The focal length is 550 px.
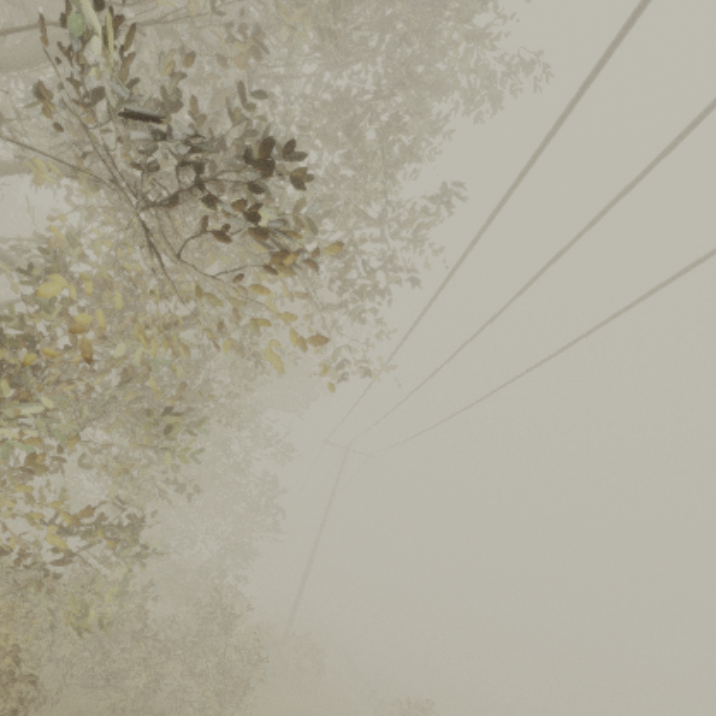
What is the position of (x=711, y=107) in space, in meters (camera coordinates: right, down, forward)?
(3.51, -2.45, 6.17)

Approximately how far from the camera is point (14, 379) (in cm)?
436

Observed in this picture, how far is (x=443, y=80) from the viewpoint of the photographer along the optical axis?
9456mm

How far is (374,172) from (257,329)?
413cm

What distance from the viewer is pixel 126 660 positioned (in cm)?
1292

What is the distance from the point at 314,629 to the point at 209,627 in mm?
30640

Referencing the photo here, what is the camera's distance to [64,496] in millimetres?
5265

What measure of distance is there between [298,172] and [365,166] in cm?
503

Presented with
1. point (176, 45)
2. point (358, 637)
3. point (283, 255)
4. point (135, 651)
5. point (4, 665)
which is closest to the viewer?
point (283, 255)

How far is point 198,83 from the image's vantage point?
304 inches

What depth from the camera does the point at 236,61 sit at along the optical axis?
5.44 metres

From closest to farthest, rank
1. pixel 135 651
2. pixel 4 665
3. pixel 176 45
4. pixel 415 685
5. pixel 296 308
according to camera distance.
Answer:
1. pixel 4 665
2. pixel 176 45
3. pixel 135 651
4. pixel 296 308
5. pixel 415 685

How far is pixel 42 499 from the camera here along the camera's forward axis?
4929 mm

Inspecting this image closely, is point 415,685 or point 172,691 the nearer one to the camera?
point 172,691

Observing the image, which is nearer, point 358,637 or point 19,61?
point 19,61

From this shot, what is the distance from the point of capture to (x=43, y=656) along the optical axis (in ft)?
33.0

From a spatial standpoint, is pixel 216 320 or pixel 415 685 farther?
pixel 415 685

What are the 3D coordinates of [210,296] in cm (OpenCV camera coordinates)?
(-89, -35, 328)

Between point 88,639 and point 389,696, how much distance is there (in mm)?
27710

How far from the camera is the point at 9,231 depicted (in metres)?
27.5

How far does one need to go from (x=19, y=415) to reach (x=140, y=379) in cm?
193
